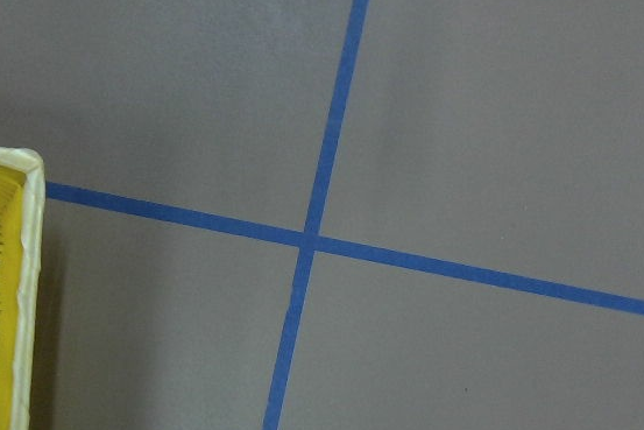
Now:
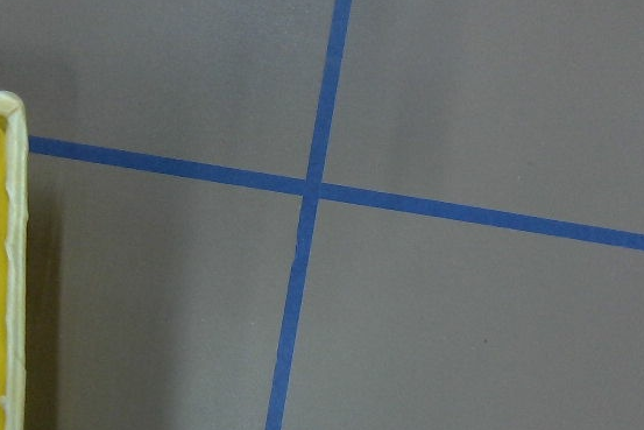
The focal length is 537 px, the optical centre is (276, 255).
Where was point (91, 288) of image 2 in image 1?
[91, 329]
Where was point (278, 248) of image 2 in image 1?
[274, 297]
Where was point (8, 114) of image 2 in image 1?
[28, 171]
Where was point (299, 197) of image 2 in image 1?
[297, 248]
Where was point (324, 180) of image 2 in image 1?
[320, 233]
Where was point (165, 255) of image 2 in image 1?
[165, 300]
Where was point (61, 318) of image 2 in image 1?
[59, 357]
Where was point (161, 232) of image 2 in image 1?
[162, 277]
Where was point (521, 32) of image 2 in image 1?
[507, 103]
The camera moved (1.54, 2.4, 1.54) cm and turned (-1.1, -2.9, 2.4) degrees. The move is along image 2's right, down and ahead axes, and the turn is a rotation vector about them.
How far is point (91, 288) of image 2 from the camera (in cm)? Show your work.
Match in image 1: (91, 329)
Lens distortion: small
With the camera's turn undone = (91, 329) rotated by (1.1, 2.9, -2.4) degrees = (124, 324)
Disparity in y = 324 - 288 = 36 px
Pixels from centre = 324 - 255 = 69 px
Depth = (focal length · move down - pixels from centre · move ahead) / disparity = (537 · 2.4 - 69 · 1.54) / 36 = (1288.8 - 106.26) / 36 = 1182.54 / 36 = 32.8 cm
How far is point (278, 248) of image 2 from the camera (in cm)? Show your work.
Match in image 1: (274, 297)
Lens distortion: small
With the camera's turn undone = (274, 297) rotated by (1.1, 2.9, -2.4) degrees = (303, 286)
Disparity in y = 286 - 248 = 38 px
Pixels from centre = 286 - 255 = 31 px
Depth = (focal length · move down - pixels from centre · move ahead) / disparity = (537 · 2.4 - 31 · 1.54) / 38 = (1288.8 - 47.74) / 38 = 1241.06 / 38 = 32.7 cm
